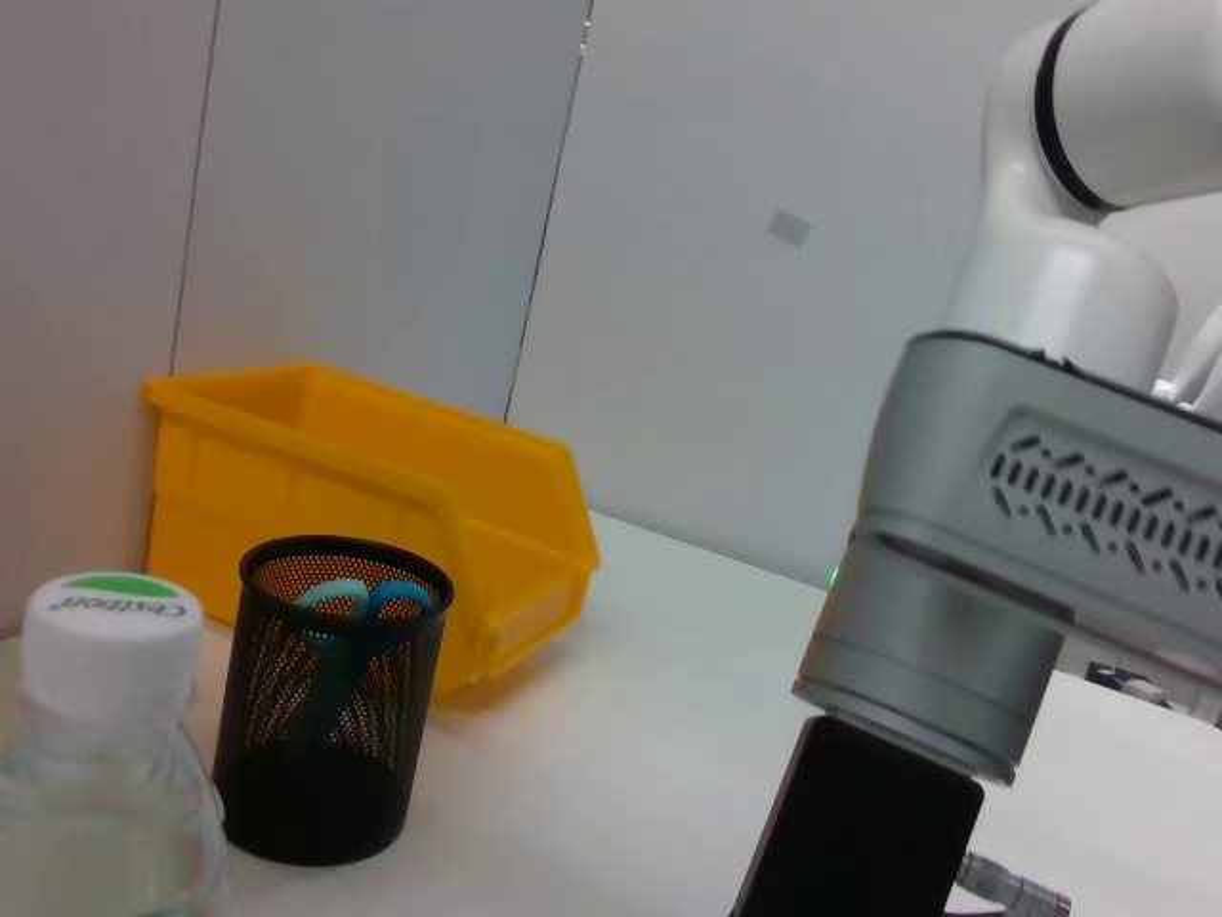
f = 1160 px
How wide must the gripper open to fit around the black pen holder in m? No need to be exact. Format: JSON
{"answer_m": 0.08}
what depth is the bin at
Use m. No need to be exact. Format: JSON
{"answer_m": 0.56}
Give an estimate of the overall length of the black pen holder. Use m. No need to be exact. Format: JSON
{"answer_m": 0.13}
